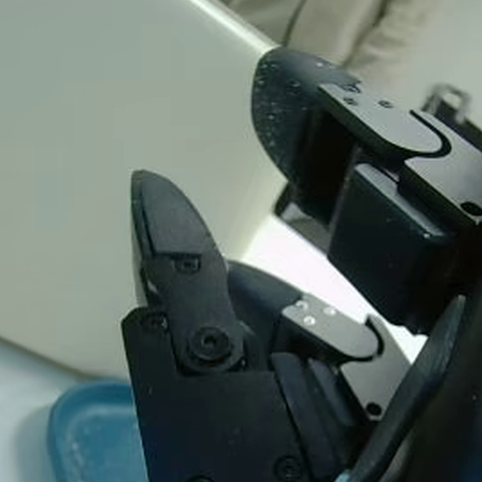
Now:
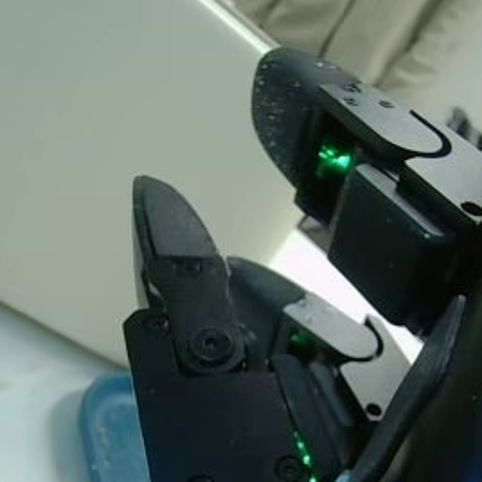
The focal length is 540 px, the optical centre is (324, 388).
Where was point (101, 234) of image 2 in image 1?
[56, 234]
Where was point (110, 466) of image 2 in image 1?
out of view
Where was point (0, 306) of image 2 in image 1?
out of view
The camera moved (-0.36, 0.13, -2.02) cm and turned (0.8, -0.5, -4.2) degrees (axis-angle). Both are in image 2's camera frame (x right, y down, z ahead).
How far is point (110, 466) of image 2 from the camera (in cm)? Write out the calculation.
In image 1: out of view, so can't triangulate
Estimated depth ≈ 24.2 cm
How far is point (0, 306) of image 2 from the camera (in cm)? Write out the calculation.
In image 1: out of view, so can't triangulate
Estimated depth ≈ 27.0 cm
